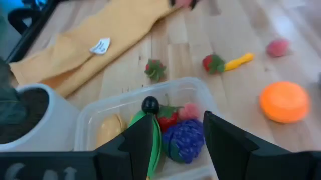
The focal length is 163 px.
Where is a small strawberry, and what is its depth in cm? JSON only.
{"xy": [156, 69], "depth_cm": 27.9}
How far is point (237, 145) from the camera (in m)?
0.064
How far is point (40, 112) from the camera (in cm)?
20.7
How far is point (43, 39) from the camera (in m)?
0.434
